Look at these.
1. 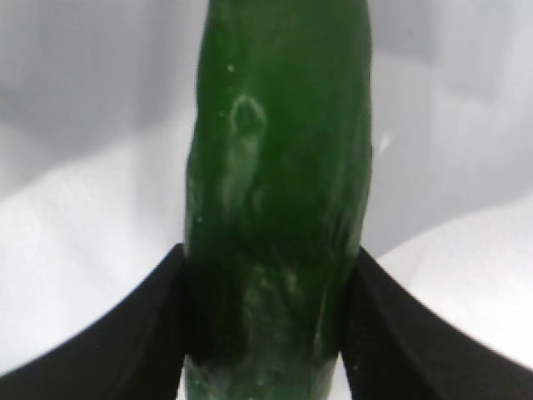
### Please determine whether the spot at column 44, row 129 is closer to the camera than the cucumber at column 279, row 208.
Nope.

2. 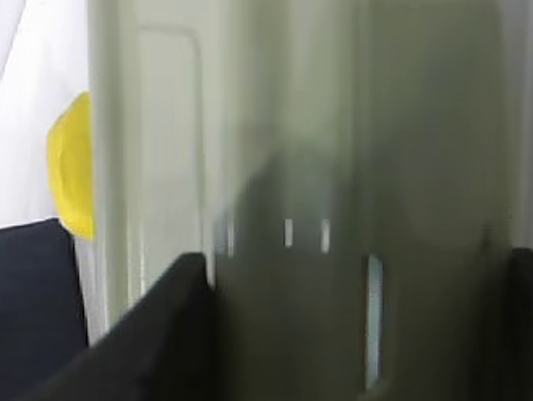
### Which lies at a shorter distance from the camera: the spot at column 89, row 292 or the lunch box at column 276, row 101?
The lunch box at column 276, row 101.

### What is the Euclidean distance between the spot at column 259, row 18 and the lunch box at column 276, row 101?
1 centimeter.

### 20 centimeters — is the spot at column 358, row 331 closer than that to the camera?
Yep.

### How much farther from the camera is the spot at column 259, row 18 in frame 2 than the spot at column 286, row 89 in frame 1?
2 centimeters.

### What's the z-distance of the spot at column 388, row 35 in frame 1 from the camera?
10 centimeters.

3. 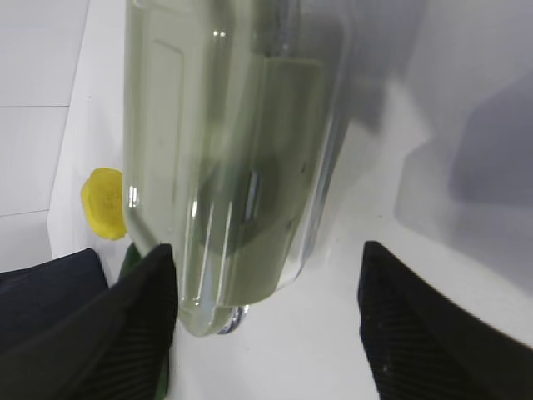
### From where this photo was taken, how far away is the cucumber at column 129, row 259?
32 centimeters.

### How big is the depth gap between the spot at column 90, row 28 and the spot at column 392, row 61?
32 centimeters.

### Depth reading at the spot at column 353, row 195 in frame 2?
9 centimeters.

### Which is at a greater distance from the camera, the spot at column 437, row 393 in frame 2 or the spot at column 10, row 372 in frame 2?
The spot at column 10, row 372 in frame 2.

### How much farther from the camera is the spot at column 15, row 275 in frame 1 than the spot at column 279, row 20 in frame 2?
8 centimeters.

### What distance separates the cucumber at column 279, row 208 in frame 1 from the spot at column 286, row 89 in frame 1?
2 centimeters.

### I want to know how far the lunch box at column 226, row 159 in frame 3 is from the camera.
12 centimeters.

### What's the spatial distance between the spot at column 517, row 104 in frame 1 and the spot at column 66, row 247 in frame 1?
16 centimeters.

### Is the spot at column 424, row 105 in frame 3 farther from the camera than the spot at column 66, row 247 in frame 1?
Nope.

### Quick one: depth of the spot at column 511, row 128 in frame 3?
11 centimeters.

